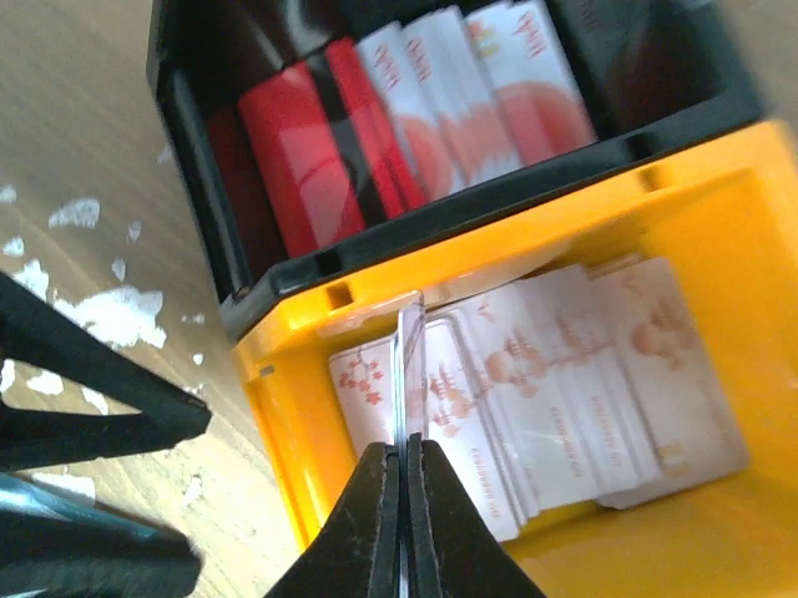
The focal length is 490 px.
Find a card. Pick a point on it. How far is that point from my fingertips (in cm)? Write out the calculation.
Where the fingertips would meet: at (403, 468), depth ~ 9.6 cm
Card: at (696, 436), depth ~ 18.3 cm
Forward = object depth - fingertip depth = 18.3 - 9.6 = 8.7 cm
Right of the fingertips ~ 11.1 cm
Down from the fingertips ~ 1.8 cm
Total distance = sqrt(forward**2 + right**2 + down**2) = sqrt(8.7**2 + 11.1**2 + 1.8**2) = 14.2 cm
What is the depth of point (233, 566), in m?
0.210
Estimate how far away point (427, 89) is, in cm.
20.5
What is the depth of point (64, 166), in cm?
23.6
